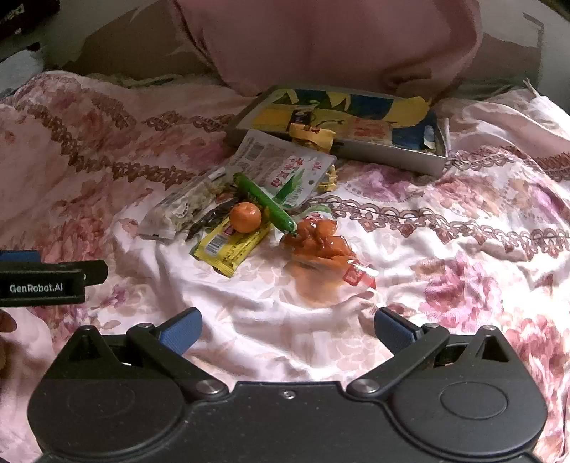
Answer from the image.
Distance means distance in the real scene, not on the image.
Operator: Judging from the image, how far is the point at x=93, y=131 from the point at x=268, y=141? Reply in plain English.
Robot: Measured in 3D, the distance from the point at x=93, y=131 to the point at x=268, y=141 is 47.9 centimetres.
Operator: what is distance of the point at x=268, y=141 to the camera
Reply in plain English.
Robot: The range from the camera to the point at x=268, y=141 is 38.6 centimetres.
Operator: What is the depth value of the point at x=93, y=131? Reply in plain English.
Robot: From the viewpoint of this photo, the point at x=93, y=131 is 48.4 centimetres away.
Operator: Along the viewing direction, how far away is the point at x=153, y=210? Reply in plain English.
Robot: As far as I can tell, the point at x=153, y=210 is 28.3 centimetres from the camera.
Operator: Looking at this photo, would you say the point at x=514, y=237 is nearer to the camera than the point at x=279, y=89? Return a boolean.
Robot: true
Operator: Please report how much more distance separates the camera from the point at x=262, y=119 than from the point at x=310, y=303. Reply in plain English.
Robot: The front-to-back separation from the point at x=310, y=303 back to the point at x=262, y=119 is 25.2 centimetres.
